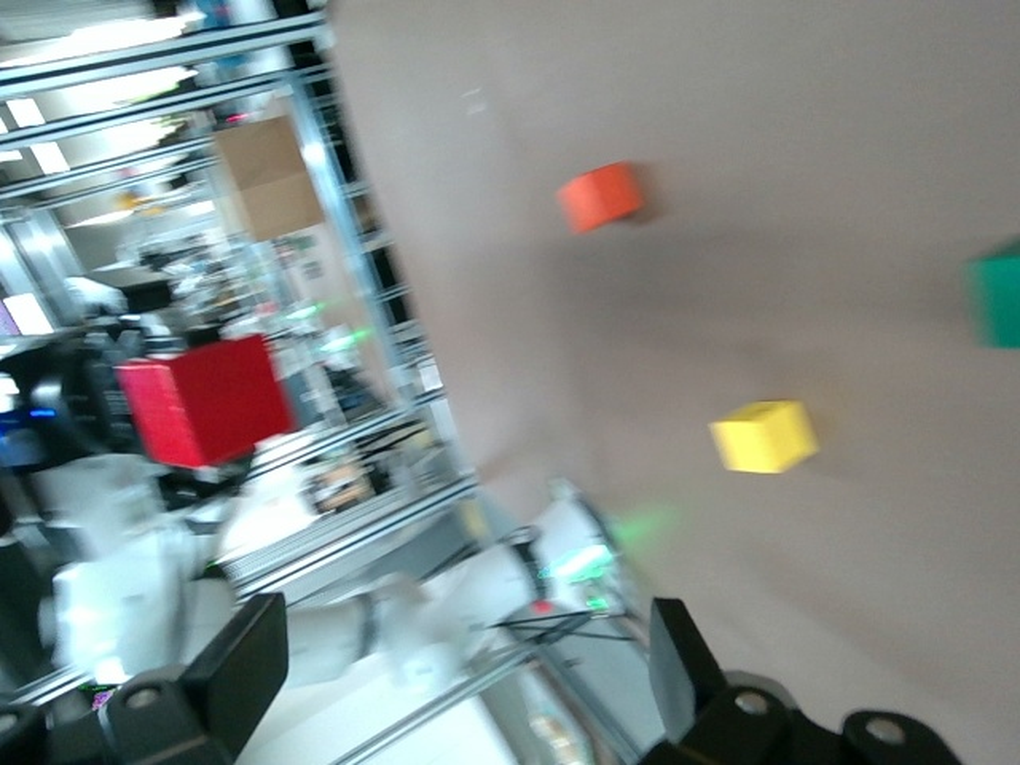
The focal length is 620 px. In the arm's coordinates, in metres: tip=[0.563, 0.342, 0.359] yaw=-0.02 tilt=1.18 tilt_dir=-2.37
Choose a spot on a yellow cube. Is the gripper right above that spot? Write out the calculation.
Yellow cube: pixel (762, 435)
Spot straight below the gripper: right of the image
Error right in the image ≈ -0.101 m
Error up in the image ≈ -0.254 m
Image right, in the arm's axes = (cos(yaw), sin(yaw)) = (cos(-0.02), sin(-0.02)) = (1.000, -0.020)
Image up, in the arm's axes = (-sin(yaw), cos(yaw)) = (0.020, 1.000)
Move = error right × image right + error up × image up = -0.101 × (1.000, -0.020) + (-0.254) × (0.020, 1.000) = (-0.106, -0.252) m
Target = tip + move = (0.563, 0.342) + (-0.106, -0.252) = (0.457, 0.090) m
Length of the move = √((-0.106)² + (-0.252)²) = 0.273 m
Lined up (within 0.02 m)? 0.273 ≥ 0.02, so no
